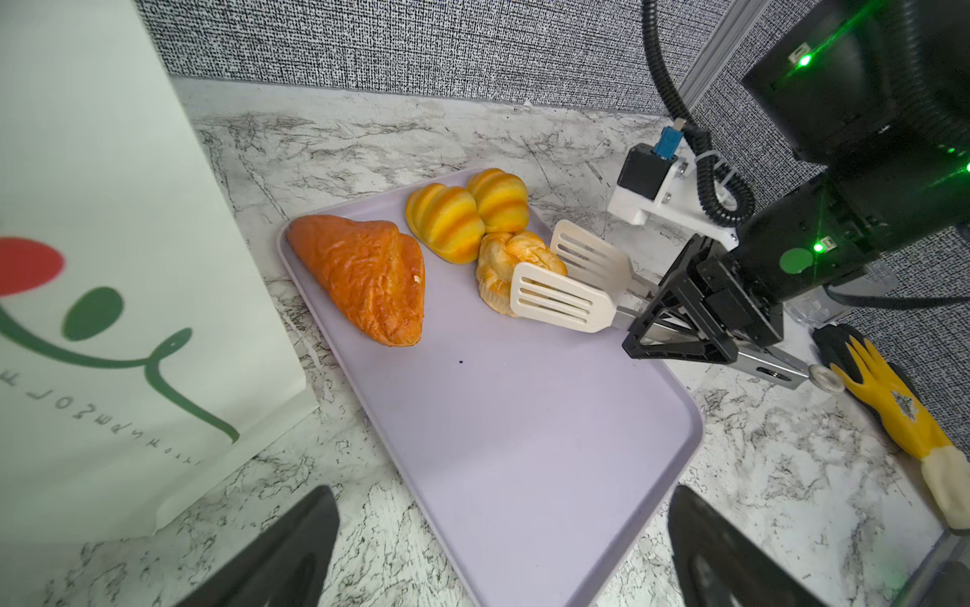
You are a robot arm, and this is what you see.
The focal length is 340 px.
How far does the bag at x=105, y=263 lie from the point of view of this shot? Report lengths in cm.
Approximately 9.2 cm

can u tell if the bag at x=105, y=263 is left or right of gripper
Left

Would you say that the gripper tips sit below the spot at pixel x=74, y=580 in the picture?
No

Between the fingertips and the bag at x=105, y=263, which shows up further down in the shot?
The fingertips

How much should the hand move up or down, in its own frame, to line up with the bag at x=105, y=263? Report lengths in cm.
5.7 cm up

